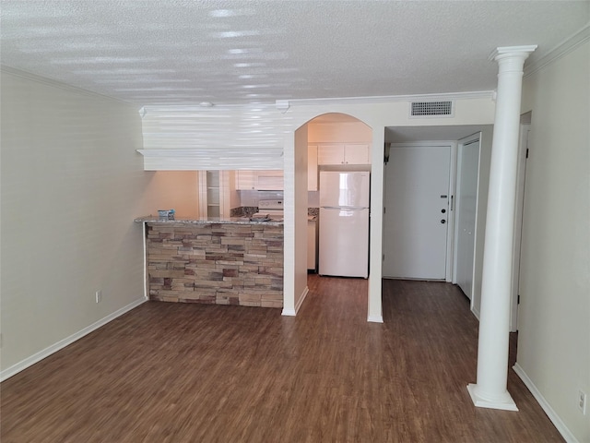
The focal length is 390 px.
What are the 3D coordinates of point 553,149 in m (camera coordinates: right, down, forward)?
(1.66, -0.46, 2.52)

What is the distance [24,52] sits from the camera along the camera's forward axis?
259cm

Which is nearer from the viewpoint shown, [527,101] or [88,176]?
[527,101]

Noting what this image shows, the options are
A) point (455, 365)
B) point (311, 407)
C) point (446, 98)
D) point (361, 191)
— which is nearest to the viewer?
point (311, 407)

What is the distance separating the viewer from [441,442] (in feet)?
7.42

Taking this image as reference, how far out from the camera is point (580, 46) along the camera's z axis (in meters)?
2.23

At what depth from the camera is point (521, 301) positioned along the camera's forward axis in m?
2.98

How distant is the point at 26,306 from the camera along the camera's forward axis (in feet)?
10.2

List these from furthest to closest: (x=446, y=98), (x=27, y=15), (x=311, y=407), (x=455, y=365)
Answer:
1. (x=446, y=98)
2. (x=455, y=365)
3. (x=311, y=407)
4. (x=27, y=15)

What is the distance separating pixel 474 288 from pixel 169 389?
3.39 meters

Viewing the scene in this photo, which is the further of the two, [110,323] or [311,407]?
[110,323]

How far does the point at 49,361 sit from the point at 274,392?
1926 mm

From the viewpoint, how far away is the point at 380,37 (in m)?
2.32

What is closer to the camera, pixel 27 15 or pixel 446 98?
pixel 27 15

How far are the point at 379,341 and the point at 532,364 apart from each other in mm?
1264

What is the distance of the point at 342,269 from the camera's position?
597 centimetres

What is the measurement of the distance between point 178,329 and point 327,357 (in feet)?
5.15

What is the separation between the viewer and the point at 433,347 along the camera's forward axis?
11.6ft

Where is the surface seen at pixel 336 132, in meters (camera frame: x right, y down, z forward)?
(0.65, -1.37, 6.03)

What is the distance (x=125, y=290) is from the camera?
4461mm

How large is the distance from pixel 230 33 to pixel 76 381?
2.69 m

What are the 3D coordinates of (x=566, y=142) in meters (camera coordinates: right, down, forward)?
(1.64, -0.48, 2.36)

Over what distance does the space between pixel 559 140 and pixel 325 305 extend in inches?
119
